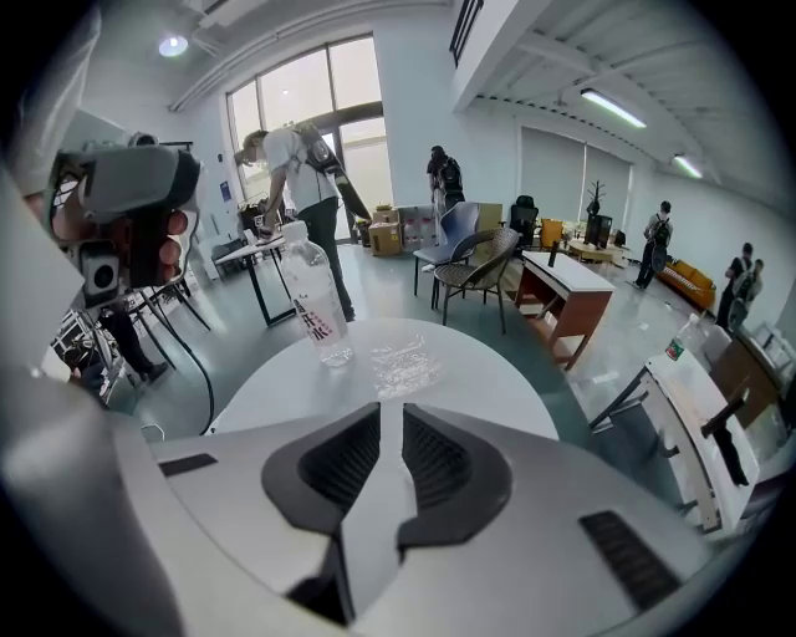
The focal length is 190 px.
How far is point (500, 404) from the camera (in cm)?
23.1
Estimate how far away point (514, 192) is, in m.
2.907
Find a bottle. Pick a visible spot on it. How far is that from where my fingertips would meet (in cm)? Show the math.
Where the fingertips would meet: at (383, 401), depth ≈ 10.7 cm
Bottle: at (305, 264), depth ≈ 21.7 cm
Forward = object depth - fingertip depth = 21.7 - 10.7 = 11.0 cm
Right of the fingertips ≈ -10.4 cm
Down from the fingertips ≈ -11.4 cm
Straight-line distance = √(forward² + right² + down²) = √(11.0² + (-10.4)² + (-11.4)²) = 19.0 cm
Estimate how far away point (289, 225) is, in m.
0.195
